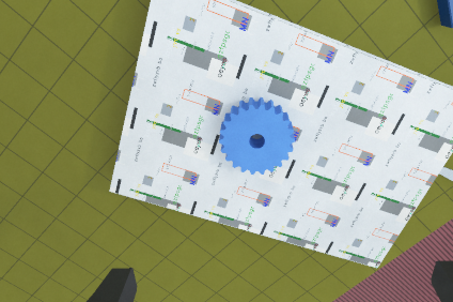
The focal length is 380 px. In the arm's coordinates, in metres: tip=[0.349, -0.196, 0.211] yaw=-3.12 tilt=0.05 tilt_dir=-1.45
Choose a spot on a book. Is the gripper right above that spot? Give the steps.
Book: pixel (331, 107)
Spot straight below the gripper: (268, 123)
Error right in the picture ~ 0.044 m
Error up in the picture ~ 0.004 m
Picture right, in the arm's axes = (cos(yaw), sin(yaw)) = (cos(-3.12), sin(-3.12)) = (-1.000, -0.022)
Picture up, in the arm's axes = (-sin(yaw), cos(yaw)) = (0.022, -1.000)
Move = error right * picture right + error up * picture up = 0.044 * (-1.000, -0.022) + 0.004 * (0.022, -1.000) = (-0.044, -0.005) m
New position = tip + move = (0.349, -0.196) + (-0.044, -0.005) = (0.305, -0.201) m
Distance to move = sqrt((-0.044)**2 + (-0.005)**2) = 0.044 m
Lined up (within 0.02 m)? 0.044 >= 0.02, so no
